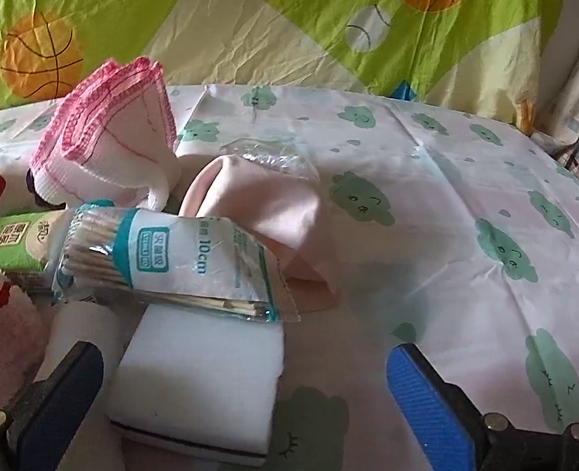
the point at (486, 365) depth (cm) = 15
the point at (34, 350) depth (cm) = 11
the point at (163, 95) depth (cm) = 22
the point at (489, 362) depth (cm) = 15
